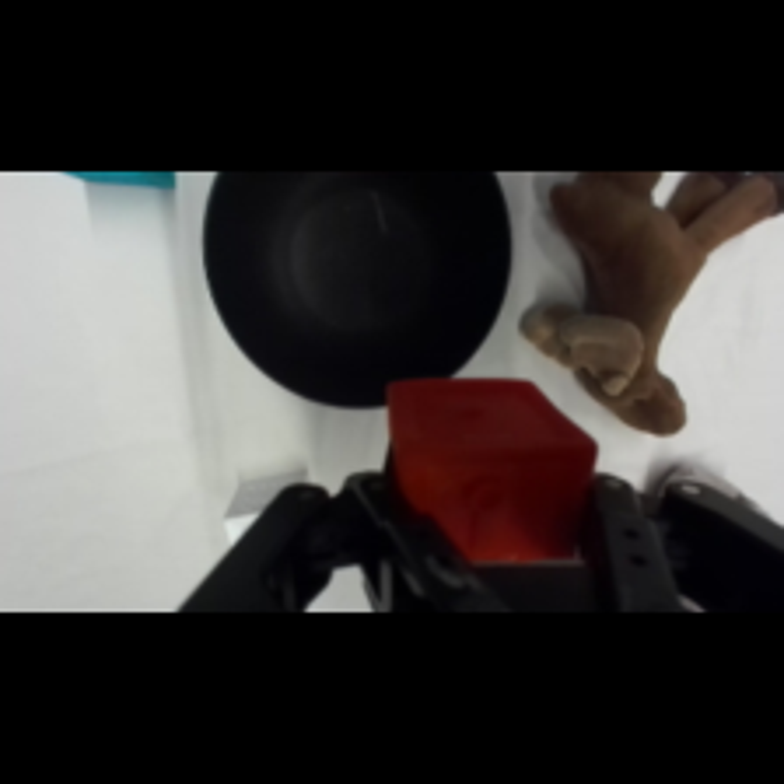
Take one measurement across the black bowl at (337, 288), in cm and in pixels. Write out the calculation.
True size ≈ 17.6 cm
Opposite edges: (211, 290), (505, 290)
Size in pixels = 505 − 211 = 294 px
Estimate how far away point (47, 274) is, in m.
0.29
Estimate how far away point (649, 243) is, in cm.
26.2
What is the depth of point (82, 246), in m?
0.29
